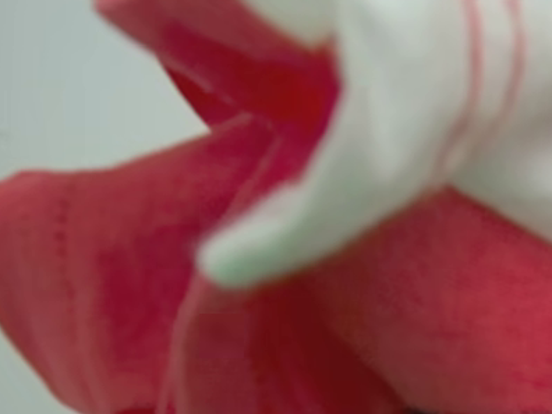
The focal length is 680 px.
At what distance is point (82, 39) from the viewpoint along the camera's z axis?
531 millimetres

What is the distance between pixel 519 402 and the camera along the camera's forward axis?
0.090 metres

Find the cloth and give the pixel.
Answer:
(356, 354)

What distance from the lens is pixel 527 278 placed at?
0.089 meters

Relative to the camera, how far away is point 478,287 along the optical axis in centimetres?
8.9

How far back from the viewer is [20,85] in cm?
52.4

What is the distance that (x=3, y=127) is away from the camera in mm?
524
